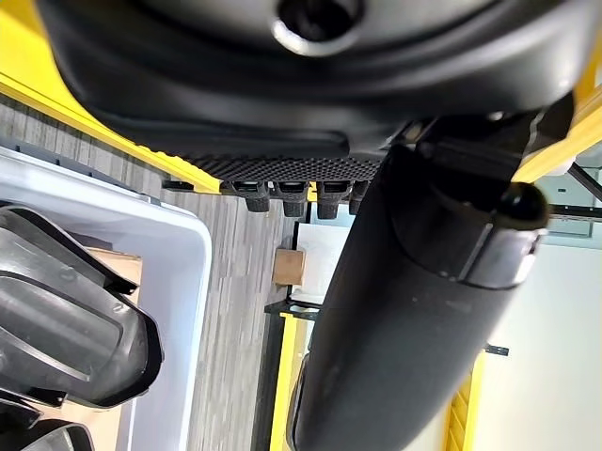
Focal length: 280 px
Prompt: What's the camera-distance offset of the spot at (367, 258) beyond the spot at (368, 43)? (in inches) Roughly is fine.
Response: 1 inch

Prompt: Give me the depth of the spot at (33, 329). (in inches) Roughly is fine.
Response: 11 inches

Prompt: Which one is more in the foreground, the spot at (499, 39) or the spot at (152, 381)?
Response: The spot at (499, 39)

Prompt: Find the distance between the spot at (1, 226) and the camera. (in inches) Roughly is fine.
Response: 10 inches

Prompt: How far would I have to move to get from the spot at (499, 39) to the spot at (1, 226) in a straight line? (in inches) Roughly is fine.
Response: 14 inches

